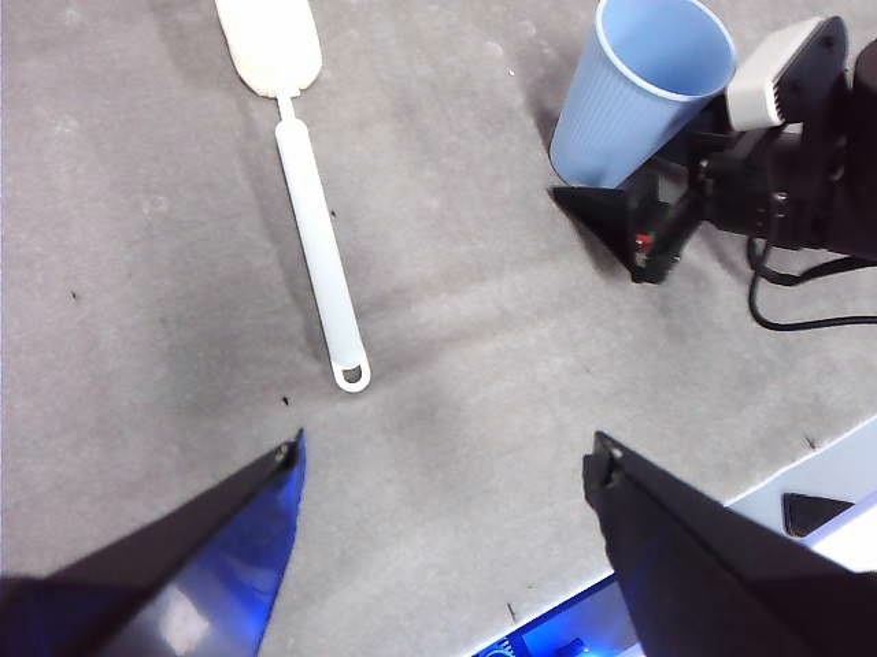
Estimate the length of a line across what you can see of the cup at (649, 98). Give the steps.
Physical size ≈ 7.3 cm
Endpoints: (576, 73), (696, 114)
Size in pixels = √((696 - 576)² + (114 - 73)²) = 127 px
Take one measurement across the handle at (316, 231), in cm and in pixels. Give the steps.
Physical size ≈ 17.0 cm
Endpoints: (288, 118), (356, 392)
Size in pixels = √((356 - 288)² + (392 - 118)²) = 282 px
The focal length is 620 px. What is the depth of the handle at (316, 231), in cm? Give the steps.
Depth = focal length × physical size / size in pixels = 620 × 17.0 / 282 = 37.4 cm
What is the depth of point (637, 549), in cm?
10.8
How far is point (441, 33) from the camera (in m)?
0.464
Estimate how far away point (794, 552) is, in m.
0.083
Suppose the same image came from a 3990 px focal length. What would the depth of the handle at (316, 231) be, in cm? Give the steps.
Depth = focal length × physical size / size in pixels = 3990 × 17.0 / 282 = 240.5 cm
